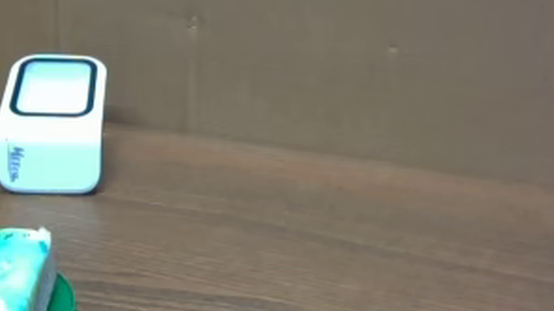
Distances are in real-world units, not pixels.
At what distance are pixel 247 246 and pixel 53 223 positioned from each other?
0.154 m

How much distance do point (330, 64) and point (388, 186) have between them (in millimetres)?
128

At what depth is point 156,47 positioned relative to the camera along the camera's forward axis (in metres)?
0.622

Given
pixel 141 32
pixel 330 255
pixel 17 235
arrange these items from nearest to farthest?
pixel 17 235 → pixel 330 255 → pixel 141 32

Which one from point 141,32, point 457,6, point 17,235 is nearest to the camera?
point 17,235

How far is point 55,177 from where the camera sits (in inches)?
19.30

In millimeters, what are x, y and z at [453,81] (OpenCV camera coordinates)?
(160, -69, 604)

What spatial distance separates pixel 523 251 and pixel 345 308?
6.90 inches

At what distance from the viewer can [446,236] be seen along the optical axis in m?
0.519

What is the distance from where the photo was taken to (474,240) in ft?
1.713

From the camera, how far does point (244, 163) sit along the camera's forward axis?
0.599 m

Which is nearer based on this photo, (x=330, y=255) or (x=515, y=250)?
(x=330, y=255)

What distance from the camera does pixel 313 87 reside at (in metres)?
0.620

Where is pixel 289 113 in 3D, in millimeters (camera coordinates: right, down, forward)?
(10, -43, 636)

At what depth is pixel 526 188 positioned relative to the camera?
62.6cm

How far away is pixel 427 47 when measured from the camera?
1.946ft

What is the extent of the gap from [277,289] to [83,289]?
132 millimetres

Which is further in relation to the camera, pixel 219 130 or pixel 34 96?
pixel 219 130

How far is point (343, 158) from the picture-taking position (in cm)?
64.1

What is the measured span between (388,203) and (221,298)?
0.212 meters

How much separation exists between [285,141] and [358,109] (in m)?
0.080

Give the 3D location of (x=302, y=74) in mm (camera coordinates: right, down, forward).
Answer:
(22, -80, 617)

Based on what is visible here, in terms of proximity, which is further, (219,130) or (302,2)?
(219,130)
